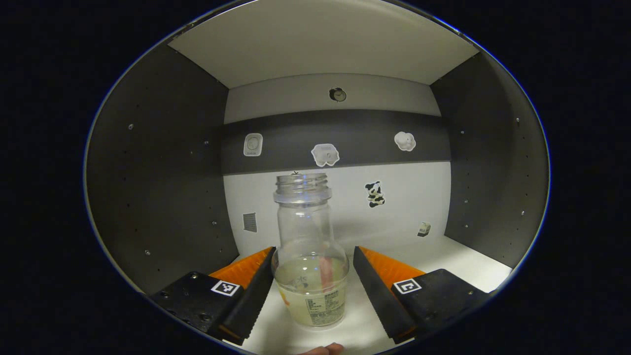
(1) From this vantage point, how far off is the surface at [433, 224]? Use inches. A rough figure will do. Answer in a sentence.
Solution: The surface at [433, 224] sits 10 in from the camera.
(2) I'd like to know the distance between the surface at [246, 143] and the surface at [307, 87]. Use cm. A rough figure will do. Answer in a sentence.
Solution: The 3D distance between the surface at [246, 143] and the surface at [307, 87] comes to 17 cm.
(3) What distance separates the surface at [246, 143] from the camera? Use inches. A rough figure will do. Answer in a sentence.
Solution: In this image, the depth of the surface at [246, 143] is roughly 10 in.
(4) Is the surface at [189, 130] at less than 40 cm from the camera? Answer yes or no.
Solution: yes
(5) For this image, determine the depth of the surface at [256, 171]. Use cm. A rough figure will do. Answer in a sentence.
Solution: In this image, the depth of the surface at [256, 171] is roughly 26 cm.
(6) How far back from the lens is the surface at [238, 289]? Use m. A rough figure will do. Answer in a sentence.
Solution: The surface at [238, 289] appears at a camera distance of 0.06 m.
